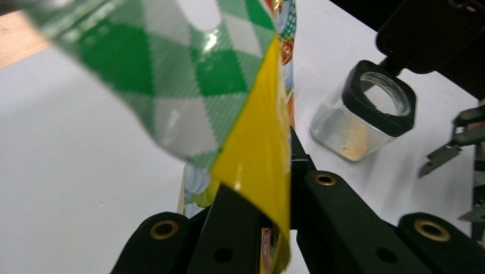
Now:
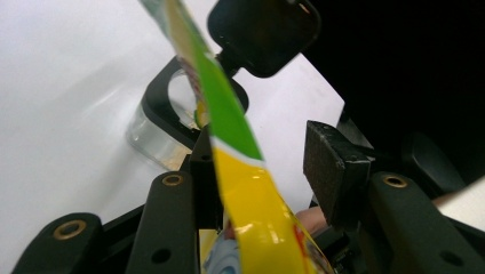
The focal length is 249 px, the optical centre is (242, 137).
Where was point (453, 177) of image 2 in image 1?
out of view
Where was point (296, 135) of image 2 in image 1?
[438, 132]
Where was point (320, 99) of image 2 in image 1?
[452, 99]
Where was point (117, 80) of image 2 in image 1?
[293, 96]
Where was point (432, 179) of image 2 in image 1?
out of view
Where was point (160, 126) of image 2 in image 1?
[360, 114]
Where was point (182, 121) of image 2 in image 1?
[378, 108]
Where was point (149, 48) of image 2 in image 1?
[306, 72]
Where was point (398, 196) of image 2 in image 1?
on the gripper
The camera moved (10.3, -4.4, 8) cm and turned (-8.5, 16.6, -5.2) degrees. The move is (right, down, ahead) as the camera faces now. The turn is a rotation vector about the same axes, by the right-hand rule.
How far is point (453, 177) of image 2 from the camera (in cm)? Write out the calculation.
In image 1: out of view, so can't triangulate
Depth: about 36.1 cm
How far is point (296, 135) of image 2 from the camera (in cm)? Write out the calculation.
In image 1: (438, 132)
Lens distortion: small
Corrected for the turn = (438, 132) rotated by (8.5, -16.6, 5.2) degrees = (343, 110)
Parallax in x = 343 - 296 = 47 px
Pixels from centre = 343 - 242 = 101 px
Depth = (focal length * move right - pixels from centre * move ahead) / parallax = (249 * 10.3 - 101 * 8) / 47 = (2564.7 - 808) / 47 = 1756.7 / 47 = 37.4 cm
